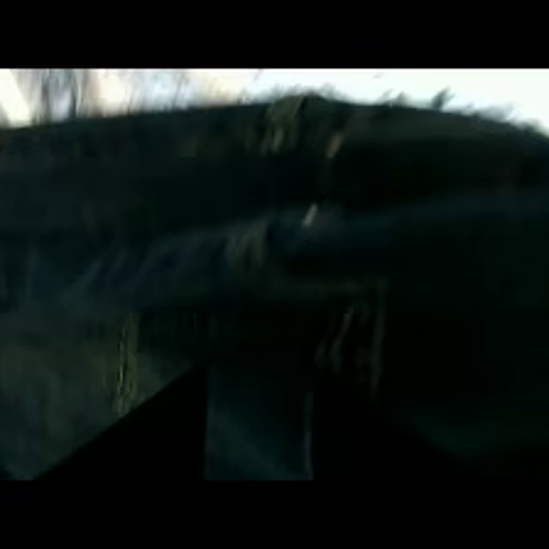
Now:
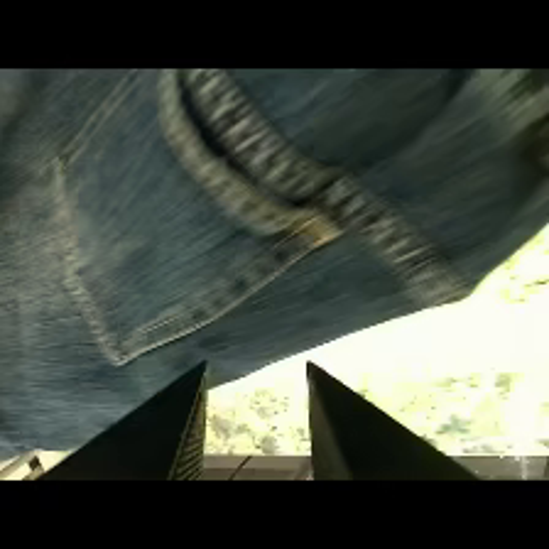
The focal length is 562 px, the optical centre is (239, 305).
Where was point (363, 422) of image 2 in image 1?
on the gripper
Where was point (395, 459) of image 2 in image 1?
on the gripper
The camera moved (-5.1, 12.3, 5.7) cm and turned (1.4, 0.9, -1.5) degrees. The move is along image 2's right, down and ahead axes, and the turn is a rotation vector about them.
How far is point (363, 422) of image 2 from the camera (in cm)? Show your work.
Same point in image 1: it moves with the camera, so can't triangulate
Depth: about 12.4 cm
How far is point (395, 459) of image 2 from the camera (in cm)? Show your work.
Same point in image 1: it moves with the camera, so can't triangulate
Depth: about 10.7 cm
